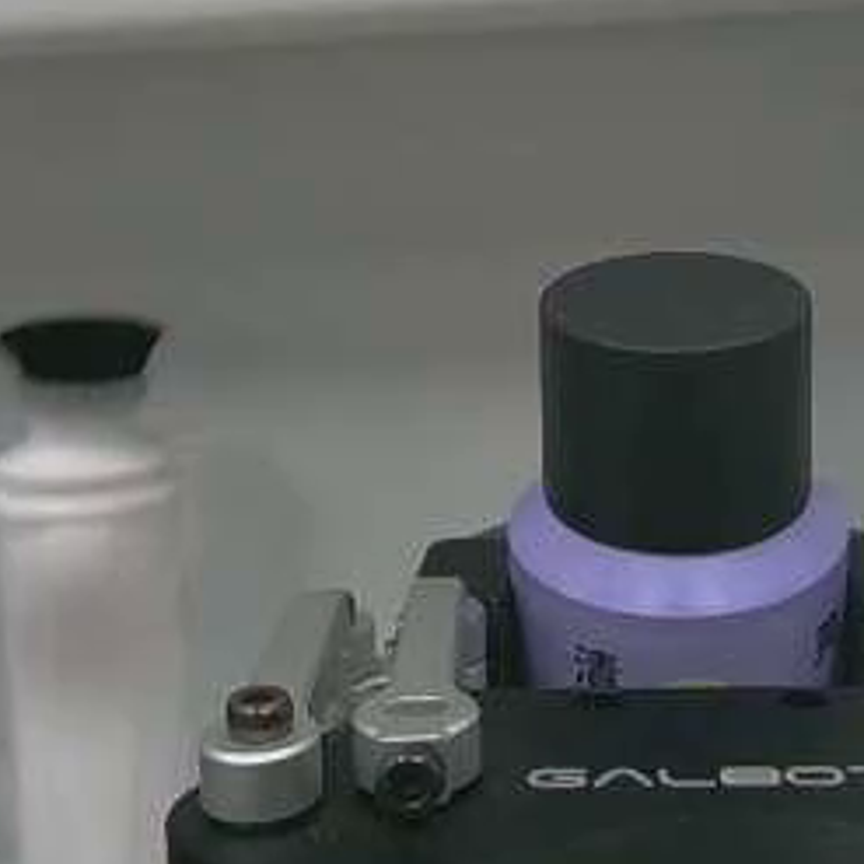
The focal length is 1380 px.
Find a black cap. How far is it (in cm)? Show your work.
Pixel: (61, 348)
Endpoints: (1, 349), (152, 349)
Size in the image = 152 - 1 = 151 px
Actual size ≈ 3.0 cm
Distance from the camera = focal length * actual size / size in the image = 1380 * 3.0 / 151 = 27.4 cm
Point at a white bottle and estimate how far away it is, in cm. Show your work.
Pixel: (85, 522)
Endpoints: (13, 684), (184, 669)
Size in the image = sqrt((184 - 13)^2 + (684 - 669)^2) = 172 px
Actual size ≈ 3.4 cm
Distance from the camera = focal length * actual size / size in the image = 1380 * 3.4 / 172 = 27.3 cm
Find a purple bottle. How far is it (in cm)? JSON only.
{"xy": [676, 540], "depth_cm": 16.6}
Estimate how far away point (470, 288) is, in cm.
35.2
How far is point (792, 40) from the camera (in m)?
0.34
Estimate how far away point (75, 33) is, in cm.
26.5
